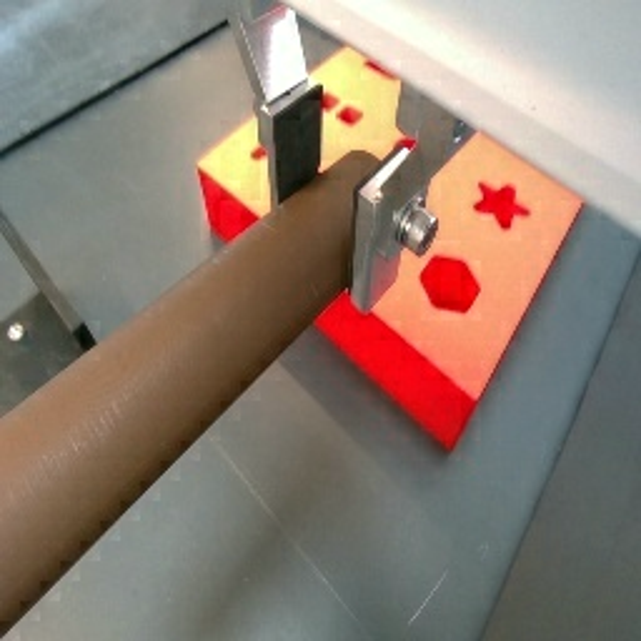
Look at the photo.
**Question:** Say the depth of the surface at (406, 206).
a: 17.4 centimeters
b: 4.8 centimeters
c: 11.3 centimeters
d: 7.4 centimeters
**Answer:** c: 11.3 centimeters

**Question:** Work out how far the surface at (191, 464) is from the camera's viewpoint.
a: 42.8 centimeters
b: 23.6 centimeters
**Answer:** b: 23.6 centimeters

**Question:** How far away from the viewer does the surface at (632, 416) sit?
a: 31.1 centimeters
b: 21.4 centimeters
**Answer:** b: 21.4 centimeters

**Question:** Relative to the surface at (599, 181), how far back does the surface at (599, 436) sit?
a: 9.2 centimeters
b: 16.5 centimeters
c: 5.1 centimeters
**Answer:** b: 16.5 centimeters

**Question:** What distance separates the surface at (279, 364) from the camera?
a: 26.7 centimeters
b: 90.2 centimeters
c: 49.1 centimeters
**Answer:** a: 26.7 centimeters

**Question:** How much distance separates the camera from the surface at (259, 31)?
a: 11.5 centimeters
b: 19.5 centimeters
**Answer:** a: 11.5 centimeters

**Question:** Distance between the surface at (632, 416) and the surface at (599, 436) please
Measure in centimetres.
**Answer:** 1.8 centimeters

